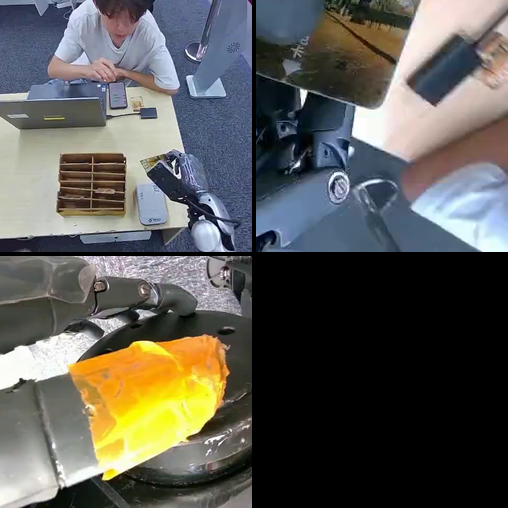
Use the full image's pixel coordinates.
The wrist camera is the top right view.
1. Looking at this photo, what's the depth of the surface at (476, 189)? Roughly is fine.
Approximately 551 mm
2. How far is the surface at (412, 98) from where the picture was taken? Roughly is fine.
Approximately 480 mm
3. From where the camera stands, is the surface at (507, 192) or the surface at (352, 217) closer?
The surface at (507, 192)
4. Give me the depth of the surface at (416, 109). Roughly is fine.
Approximately 497 mm
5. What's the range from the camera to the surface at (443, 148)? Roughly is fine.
Approximately 585 mm
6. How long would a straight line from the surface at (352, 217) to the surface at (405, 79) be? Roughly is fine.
Approximately 1168 mm
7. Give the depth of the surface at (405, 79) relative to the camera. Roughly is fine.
Approximately 453 mm
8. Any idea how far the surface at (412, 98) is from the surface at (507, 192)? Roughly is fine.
Approximately 170 mm
